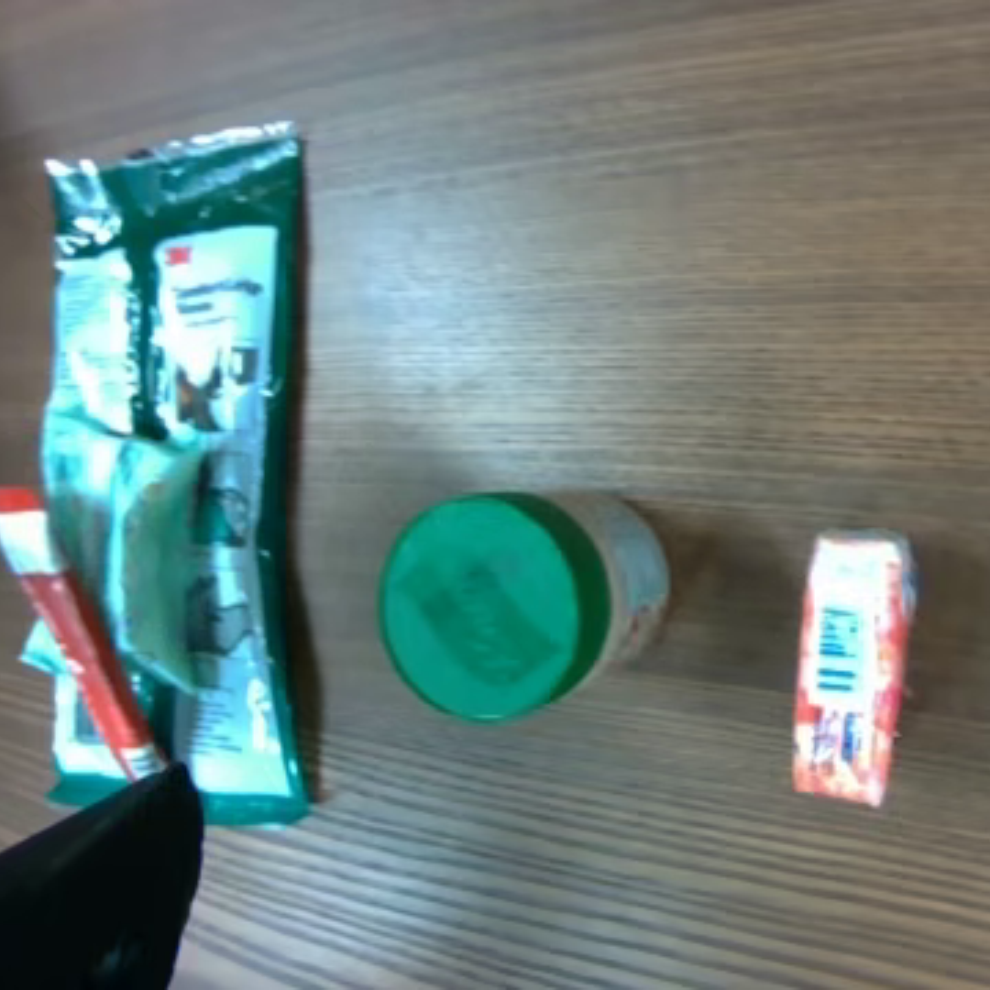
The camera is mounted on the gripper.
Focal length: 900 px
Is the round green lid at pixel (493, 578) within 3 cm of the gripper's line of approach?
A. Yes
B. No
B. No
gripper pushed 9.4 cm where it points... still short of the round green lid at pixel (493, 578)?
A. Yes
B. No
A. Yes
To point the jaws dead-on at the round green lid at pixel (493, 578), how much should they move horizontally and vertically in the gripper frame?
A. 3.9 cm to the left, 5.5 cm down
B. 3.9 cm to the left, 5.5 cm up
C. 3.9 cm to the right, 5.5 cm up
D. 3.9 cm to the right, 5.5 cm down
A. 3.9 cm to the left, 5.5 cm down
